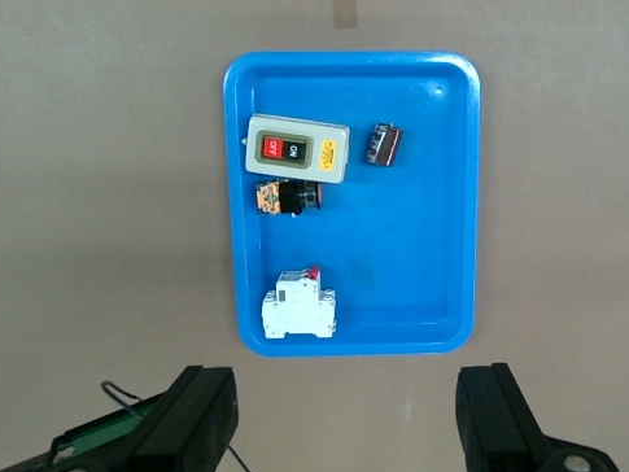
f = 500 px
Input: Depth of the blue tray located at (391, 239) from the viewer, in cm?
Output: Close to 57.5 cm.
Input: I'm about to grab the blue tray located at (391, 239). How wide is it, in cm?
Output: Approximately 26.2 cm.
